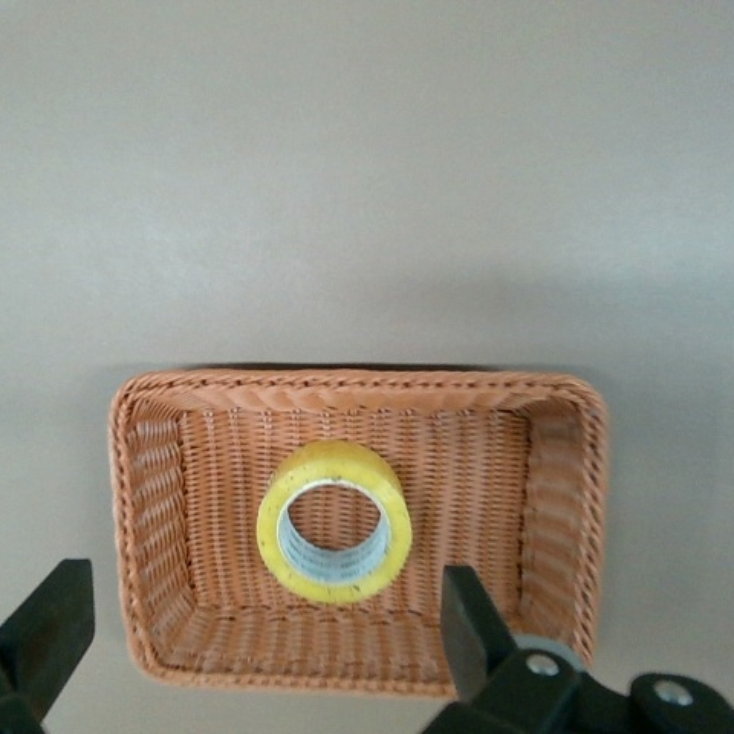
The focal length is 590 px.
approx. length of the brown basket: 346 millimeters.
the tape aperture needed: 112 millimeters.
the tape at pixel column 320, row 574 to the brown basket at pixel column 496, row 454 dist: 165 millimeters.
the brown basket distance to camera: 465 millimeters.
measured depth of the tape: 450 millimeters.
